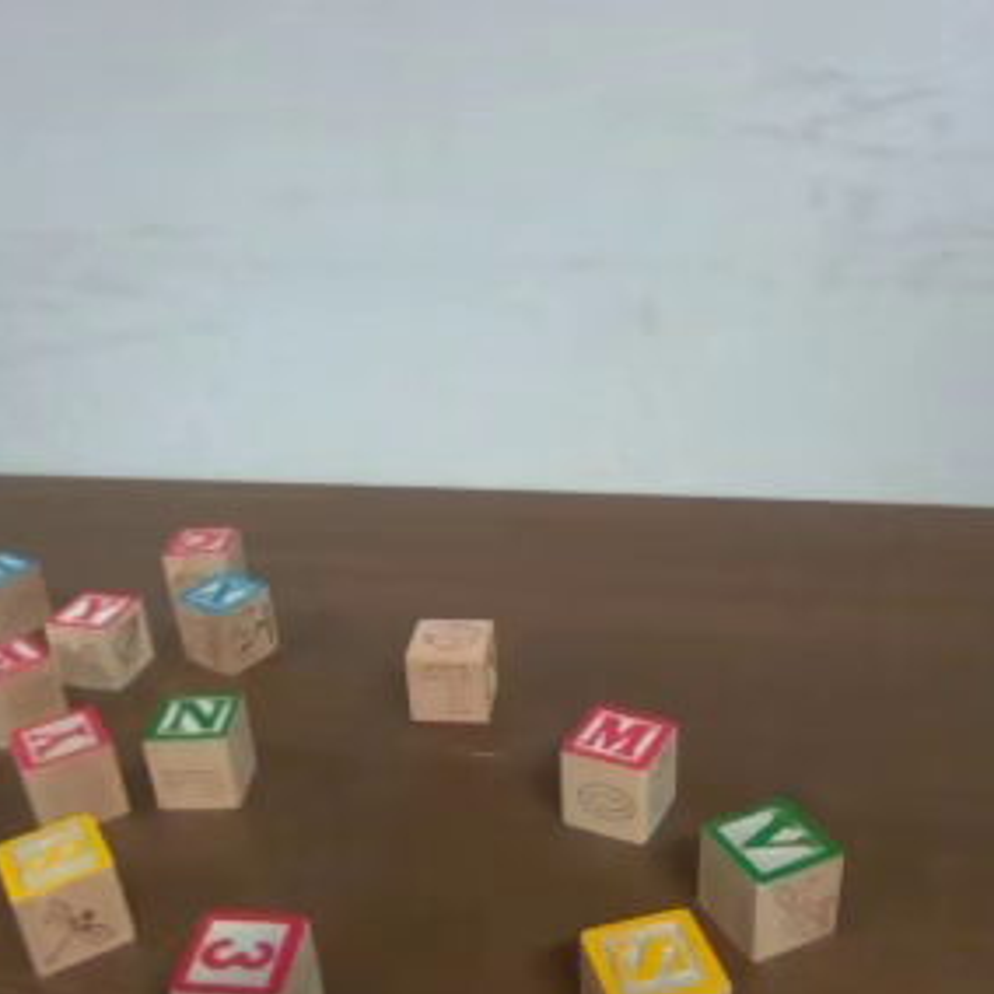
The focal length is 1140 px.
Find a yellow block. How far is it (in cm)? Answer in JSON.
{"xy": [652, 960], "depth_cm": 28.9}
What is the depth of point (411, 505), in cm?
62.9
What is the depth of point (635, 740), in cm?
37.2
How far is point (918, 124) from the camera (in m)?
0.507
